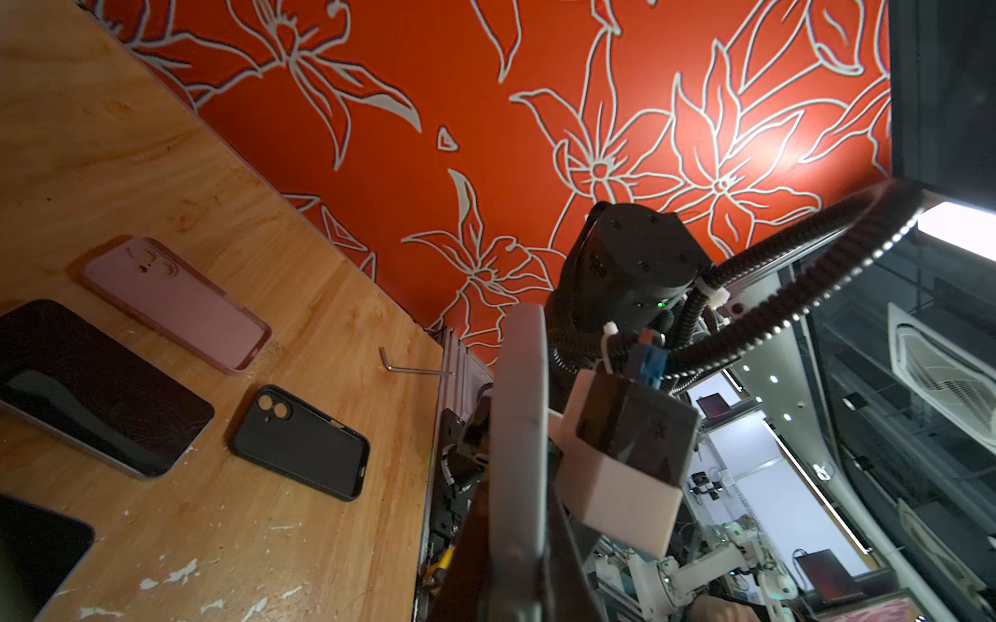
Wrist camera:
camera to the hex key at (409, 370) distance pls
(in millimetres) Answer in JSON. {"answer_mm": 609}
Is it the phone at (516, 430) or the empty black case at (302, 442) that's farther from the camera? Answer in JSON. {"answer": "empty black case"}
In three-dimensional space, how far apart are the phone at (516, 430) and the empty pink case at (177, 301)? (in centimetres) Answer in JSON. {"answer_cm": 43.8}
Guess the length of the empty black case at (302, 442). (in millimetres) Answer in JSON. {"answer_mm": 149}
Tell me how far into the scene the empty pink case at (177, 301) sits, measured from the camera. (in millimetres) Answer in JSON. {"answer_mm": 350}
